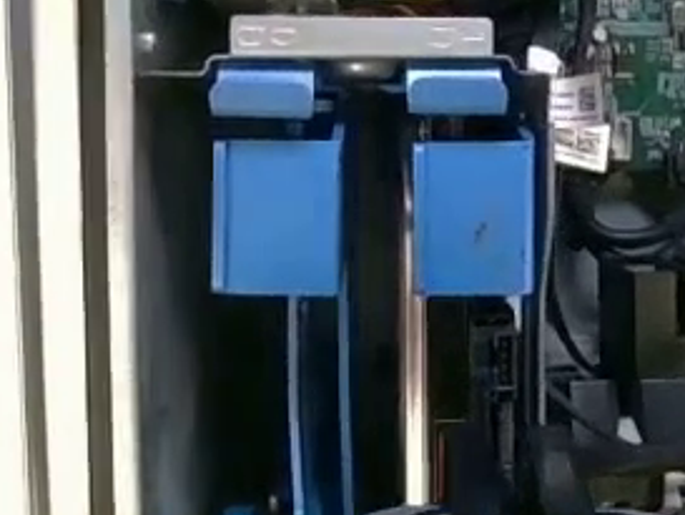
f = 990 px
If you stretched a string from point (101, 154) straight to point (339, 254), how long would it be?
[a] 1.2cm [b] 4.4cm [c] 2.3cm
Answer:
[b]
Which object has the greater depth, point (345, 340) or point (144, 365)?
[a] point (345, 340) [b] point (144, 365)
Answer:
[a]
How far is the blue-framed disk at (475, 204) from me, looking through this camera?
[a] 16.7cm [b] 29.5cm
Answer:
[a]
Which has more distance from the camera: point (299, 345) or point (134, 295)?
[a] point (299, 345) [b] point (134, 295)
Answer:
[a]
camera-to-point (568, 219) minus camera-to-point (101, 154)?
[a] 15.5cm [b] 9.2cm
Answer:
[a]
